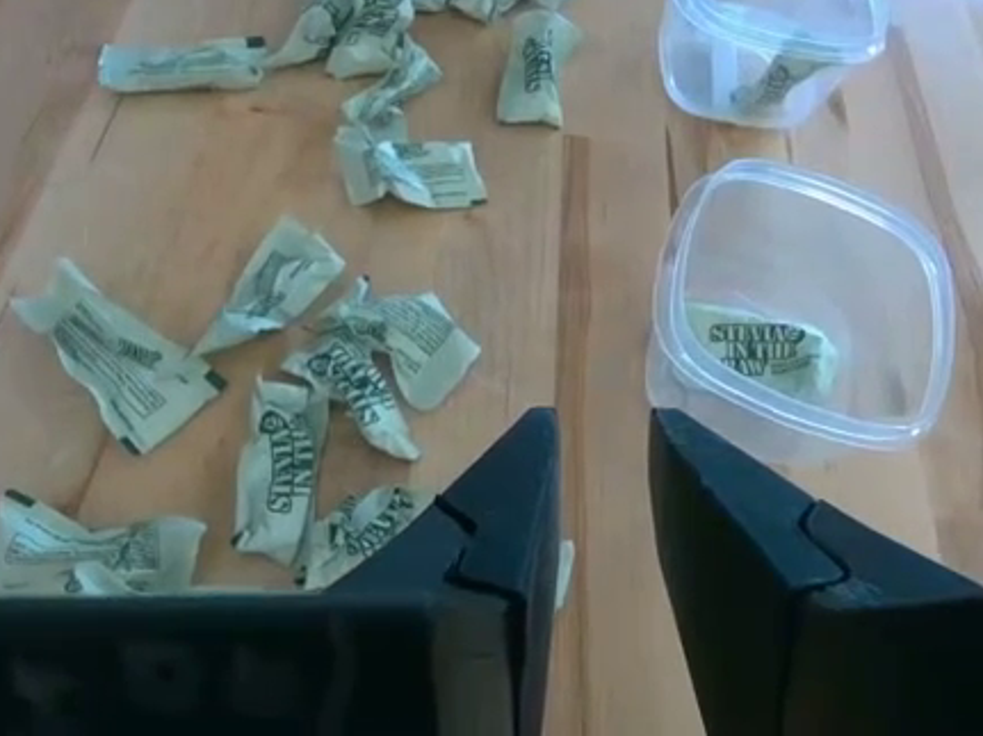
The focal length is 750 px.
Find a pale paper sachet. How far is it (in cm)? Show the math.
Location: (151, 383)
Opposite edges: (57, 271), (181, 423)
Size in pixels = sqrt((181 - 57)^2 + (423 - 271)^2) = 196 px
Actual size ≈ 5.9 cm
Depth = focal length * actual size / size in pixels = 750 * 5.9 / 196 = 22.6 cm
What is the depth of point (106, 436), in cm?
21.2
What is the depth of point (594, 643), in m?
0.210
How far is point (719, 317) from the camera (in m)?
0.256
